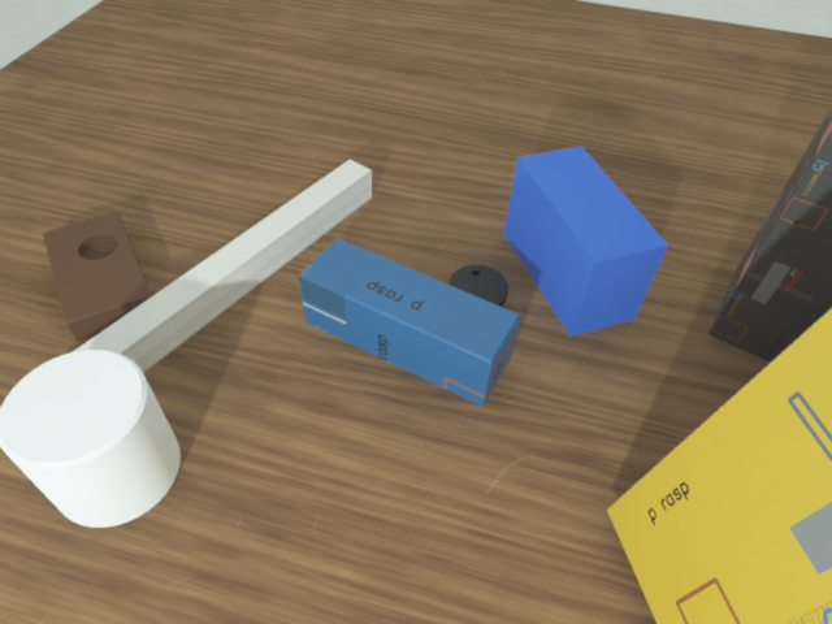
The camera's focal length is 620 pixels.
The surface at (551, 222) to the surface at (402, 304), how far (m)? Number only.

0.08

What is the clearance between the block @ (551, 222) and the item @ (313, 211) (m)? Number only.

0.07

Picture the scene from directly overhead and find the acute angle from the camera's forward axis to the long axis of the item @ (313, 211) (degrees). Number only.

35

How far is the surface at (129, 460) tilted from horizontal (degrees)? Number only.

90

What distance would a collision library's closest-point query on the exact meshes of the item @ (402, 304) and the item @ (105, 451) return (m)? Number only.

0.07

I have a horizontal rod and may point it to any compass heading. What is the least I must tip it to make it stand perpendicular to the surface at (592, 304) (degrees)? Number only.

0

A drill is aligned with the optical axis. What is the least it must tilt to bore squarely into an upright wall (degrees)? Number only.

49

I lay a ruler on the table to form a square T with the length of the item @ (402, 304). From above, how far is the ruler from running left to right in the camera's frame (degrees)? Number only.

63

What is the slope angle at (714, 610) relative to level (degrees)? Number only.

74

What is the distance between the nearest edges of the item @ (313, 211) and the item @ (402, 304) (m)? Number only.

0.03

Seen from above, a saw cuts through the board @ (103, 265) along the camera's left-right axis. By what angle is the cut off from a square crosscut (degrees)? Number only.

32

